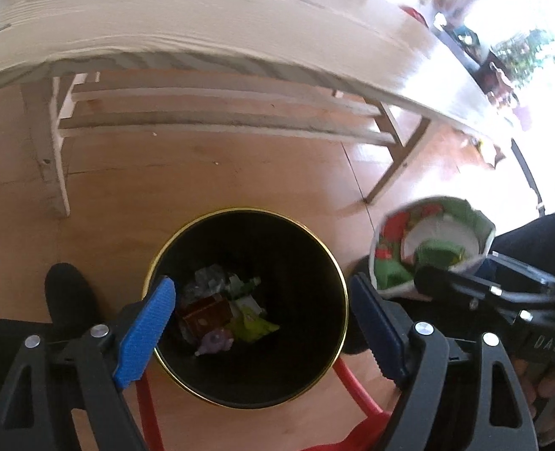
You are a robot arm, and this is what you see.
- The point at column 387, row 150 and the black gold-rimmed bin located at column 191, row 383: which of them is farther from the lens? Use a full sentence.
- Measured from the camera, the farther of the point at column 387, row 150 and the black gold-rimmed bin located at column 191, row 383 is the point at column 387, row 150.
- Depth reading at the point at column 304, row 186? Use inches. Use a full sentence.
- The point at column 304, row 186 appears at a camera distance of 26.6 inches.
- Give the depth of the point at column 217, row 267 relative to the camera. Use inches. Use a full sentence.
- The camera depth at the point at column 217, row 267 is 17.9 inches.
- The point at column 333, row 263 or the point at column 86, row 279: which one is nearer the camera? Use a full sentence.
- Checking the point at column 333, row 263 against the point at column 86, row 279, the one with less depth is the point at column 333, row 263.
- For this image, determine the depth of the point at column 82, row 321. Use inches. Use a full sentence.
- The distance between the lens and the point at column 82, row 321 is 13.4 inches.
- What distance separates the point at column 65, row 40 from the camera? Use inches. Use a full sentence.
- Measured from the camera, the point at column 65, row 40 is 3.9 inches away.
